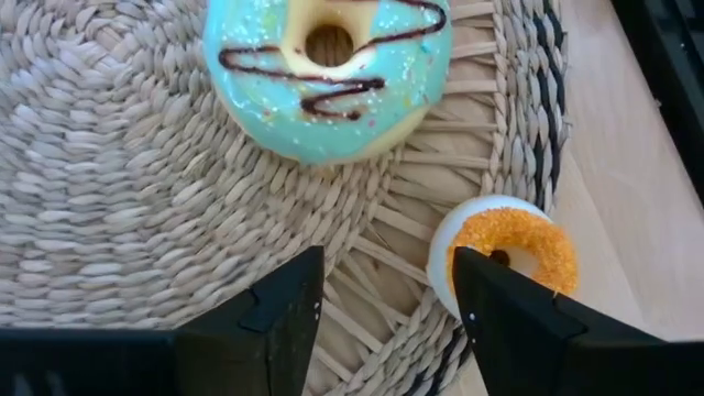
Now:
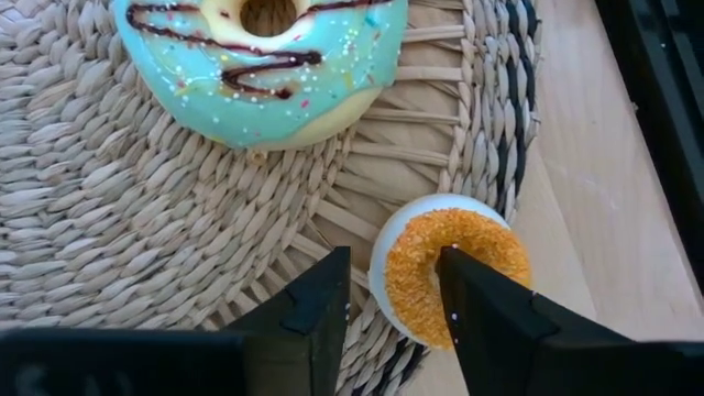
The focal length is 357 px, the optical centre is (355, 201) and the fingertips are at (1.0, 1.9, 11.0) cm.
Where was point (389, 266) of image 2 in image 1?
[449, 260]
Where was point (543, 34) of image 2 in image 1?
[569, 44]
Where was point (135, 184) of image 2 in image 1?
[216, 199]
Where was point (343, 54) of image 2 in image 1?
[402, 79]
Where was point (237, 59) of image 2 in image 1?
[313, 89]
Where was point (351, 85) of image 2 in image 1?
[409, 104]
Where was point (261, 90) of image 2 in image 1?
[335, 114]
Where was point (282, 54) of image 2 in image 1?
[350, 82]
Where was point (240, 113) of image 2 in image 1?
[317, 135]
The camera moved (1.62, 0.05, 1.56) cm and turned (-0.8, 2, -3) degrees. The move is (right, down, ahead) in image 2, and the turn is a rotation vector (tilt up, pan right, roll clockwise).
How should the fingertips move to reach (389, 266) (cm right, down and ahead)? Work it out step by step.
Same point in image 1: (449, 260)
Lens distortion: small
With the camera's turn undone = (449, 260) rotated by (0.8, -2, 3) degrees = (433, 259)
Parallax in x = 433 - 389 = 44 px
Pixels from centre = 433 - 355 = 78 px
Depth = (focal length · move right - pixels from centre · move ahead) / parallax = (357 · 1.62 - 78 · 1.56) / 44 = (578.34 - 121.68) / 44 = 456.66 / 44 = 10.4 cm
Right of the camera = (x - centre x) · depth / focal length = (389 - 355) · 10.4 / 357 = 1.0 cm
Down from the camera = (y - centre y) · depth / focal length = (266 - 201) · 10.4 / 357 = 1.9 cm
From the fingertips = (right, down, depth) - fingertips = (1.0, 1.9, 10.4) - (1.0, 1.9, 11.0) = (0.0, 0.0, -0.6) cm
Would the fingertips close on that exact spot? yes
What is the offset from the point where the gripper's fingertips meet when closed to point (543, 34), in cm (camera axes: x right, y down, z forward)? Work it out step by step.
Same point in image 1: (569, 44)
Lens distortion: small
With the camera's turn undone = (569, 44) rotated by (0.8, -2, 3) degrees = (561, 52)
Parallax in x = 561 - 543 = 18 px
Pixels from centre = 561 - 355 = 206 px
Depth = (focal length · move right - pixels from centre · move ahead) / parallax = (357 · 1.62 - 206 · 1.56) / 18 = (578.34 - 321.36) / 18 = 256.98 / 18 = 14.3 cm
Right of the camera ≈ 7.7 cm
Down from the camera ≈ -6.8 cm
From the fingertips = (right, down, depth) - fingertips = (7.7, -6.8, 14.3) - (1.0, 1.9, 11.0) = (6.7, -8.7, 3.3) cm
Would the fingertips close on that exact spot? no
